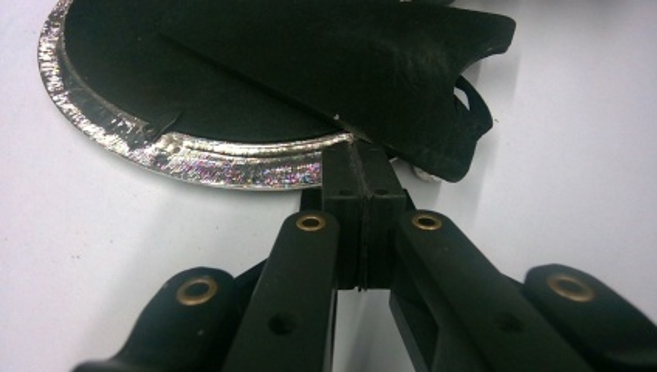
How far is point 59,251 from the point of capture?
110 millimetres

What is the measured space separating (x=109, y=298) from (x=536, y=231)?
13.4cm

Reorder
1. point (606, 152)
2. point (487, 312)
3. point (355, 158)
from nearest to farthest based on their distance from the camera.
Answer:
point (487, 312) < point (355, 158) < point (606, 152)

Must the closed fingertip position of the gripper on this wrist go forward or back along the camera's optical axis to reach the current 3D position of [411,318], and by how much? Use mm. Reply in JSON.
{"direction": "back", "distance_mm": 36}

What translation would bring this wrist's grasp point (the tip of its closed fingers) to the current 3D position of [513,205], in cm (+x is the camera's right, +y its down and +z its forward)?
(5.5, 1.1, 0.1)

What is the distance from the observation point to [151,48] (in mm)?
122

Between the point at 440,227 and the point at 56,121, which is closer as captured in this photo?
the point at 440,227

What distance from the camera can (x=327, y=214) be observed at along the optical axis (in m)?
0.074

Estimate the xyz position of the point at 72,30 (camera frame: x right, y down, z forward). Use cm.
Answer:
(-9.8, -5.9, 12.7)

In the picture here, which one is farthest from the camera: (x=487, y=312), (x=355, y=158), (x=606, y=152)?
(x=606, y=152)

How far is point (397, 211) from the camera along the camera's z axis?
3.04 inches

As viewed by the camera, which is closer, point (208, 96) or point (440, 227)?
point (440, 227)

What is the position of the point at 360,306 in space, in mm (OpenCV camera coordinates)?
(9, 35, 97)

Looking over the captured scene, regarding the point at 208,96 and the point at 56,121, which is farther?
the point at 56,121

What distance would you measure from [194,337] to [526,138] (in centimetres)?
12.0

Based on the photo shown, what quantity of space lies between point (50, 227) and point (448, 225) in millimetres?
128

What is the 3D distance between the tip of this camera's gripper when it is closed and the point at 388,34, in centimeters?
4.8

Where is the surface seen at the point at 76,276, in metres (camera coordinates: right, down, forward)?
(-0.080, 0.029, 0.106)

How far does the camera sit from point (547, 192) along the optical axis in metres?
0.110

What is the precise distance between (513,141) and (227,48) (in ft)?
0.349

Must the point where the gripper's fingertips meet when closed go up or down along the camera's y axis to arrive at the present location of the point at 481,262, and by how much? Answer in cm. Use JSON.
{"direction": "down", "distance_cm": 1.9}

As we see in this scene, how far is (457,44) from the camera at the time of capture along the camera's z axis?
0.347ft

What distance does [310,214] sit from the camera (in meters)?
0.074

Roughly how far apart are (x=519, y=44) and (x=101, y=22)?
0.168 meters

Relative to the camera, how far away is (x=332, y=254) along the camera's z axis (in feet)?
0.207

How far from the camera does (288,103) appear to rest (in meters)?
0.108

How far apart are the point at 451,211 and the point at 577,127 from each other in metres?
0.059
